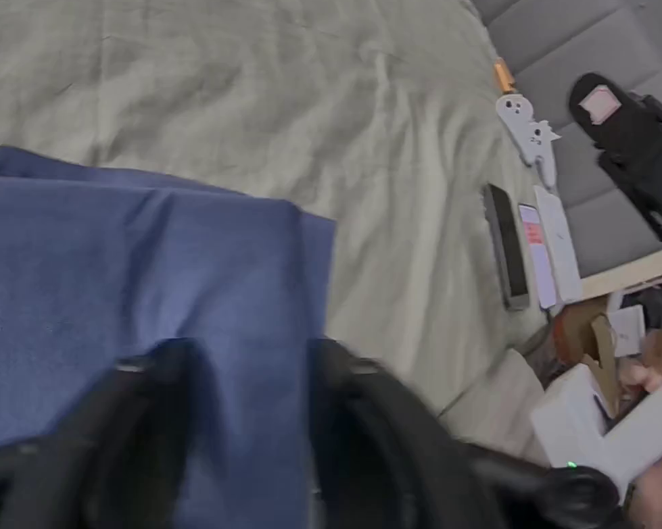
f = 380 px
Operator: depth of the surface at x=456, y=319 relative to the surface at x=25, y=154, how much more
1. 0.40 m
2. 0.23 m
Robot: 2.
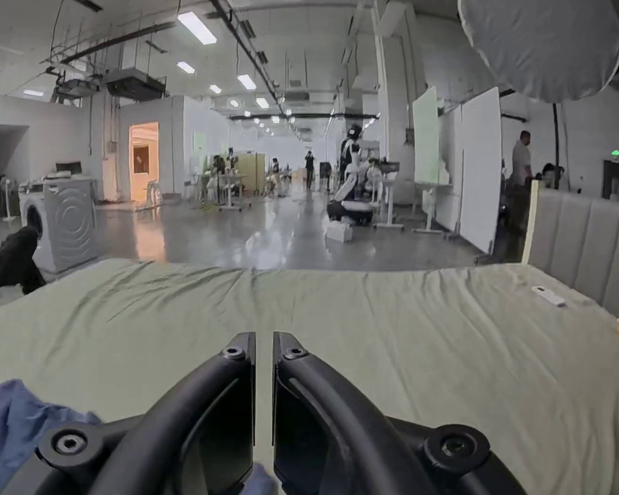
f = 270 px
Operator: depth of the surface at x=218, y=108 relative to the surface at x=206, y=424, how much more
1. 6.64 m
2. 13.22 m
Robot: 1.
